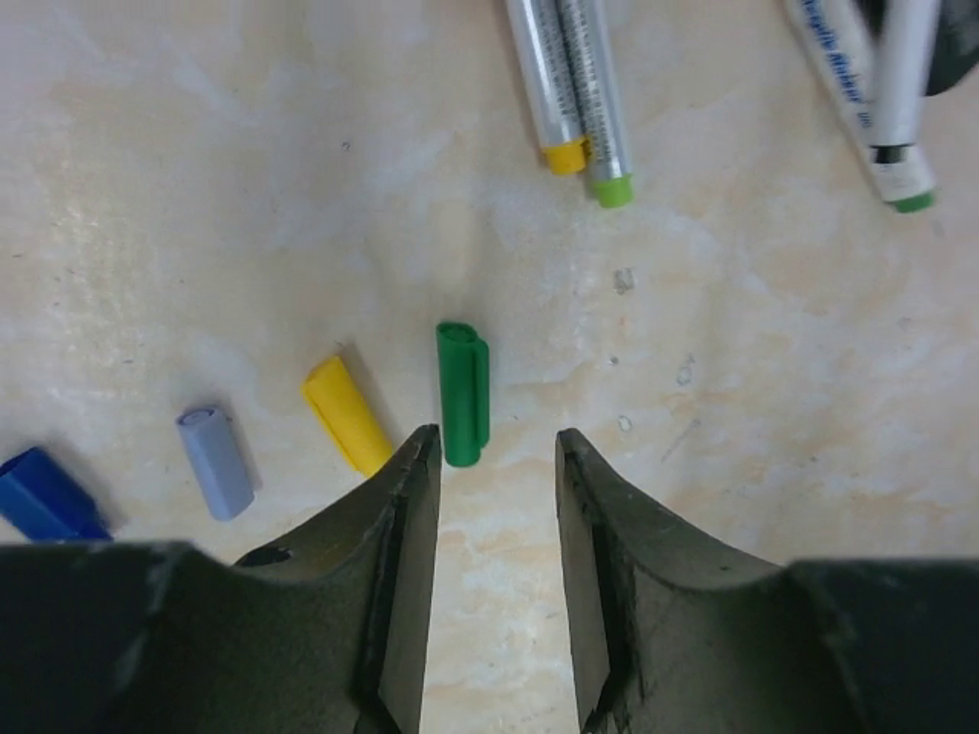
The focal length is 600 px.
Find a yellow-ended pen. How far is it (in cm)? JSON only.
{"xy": [543, 77], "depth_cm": 13.9}
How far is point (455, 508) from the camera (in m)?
0.192
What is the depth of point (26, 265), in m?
0.141
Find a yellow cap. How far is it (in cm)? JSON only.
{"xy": [348, 413], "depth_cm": 16.2}
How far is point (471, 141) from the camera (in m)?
0.150
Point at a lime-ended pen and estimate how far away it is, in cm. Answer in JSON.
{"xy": [591, 94], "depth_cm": 14.4}
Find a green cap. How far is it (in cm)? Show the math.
Pixel: (461, 393)
Opposite edges: (461, 323), (470, 465)
Size in pixels = sqrt((470 - 461)^2 + (465 - 323)^2) = 142 px
Actual size: about 4.2 cm
Depth = focal length * actual size / size in pixels = 600 * 4.2 / 142 = 17.7 cm
